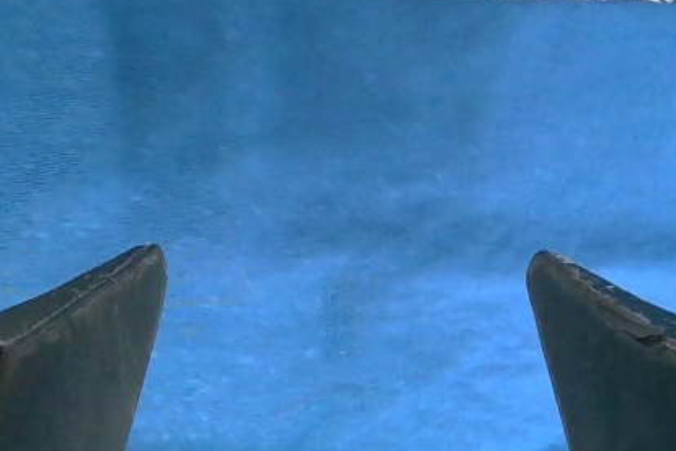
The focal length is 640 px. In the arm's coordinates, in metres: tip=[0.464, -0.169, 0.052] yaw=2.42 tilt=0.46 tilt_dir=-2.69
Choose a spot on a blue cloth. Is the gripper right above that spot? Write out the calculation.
Blue cloth: pixel (346, 162)
Spot straight below the gripper: (324, 194)
Error right in the picture ≈ 0.006 m
Error up in the picture ≈ 0.010 m
Picture right, in the arm's axes = (cos(yaw), sin(yaw)) = (cos(2.42), sin(2.42)) = (-0.751, 0.661)
Picture up, in the arm's axes = (-sin(yaw), cos(yaw)) = (-0.661, -0.751)
Move = error right × picture right + error up × picture up = 0.006 × (-0.751, 0.661) + 0.010 × (-0.661, -0.751) = (-0.011, -0.004) m
New position = tip + move = (0.464, -0.169) + (-0.011, -0.004) = (0.453, -0.173) m
Length of the move = √((-0.011)² + (-0.004)²) = 0.012 m
Lined up (within 0.02 m)? 0.012 < 0.02, so yes
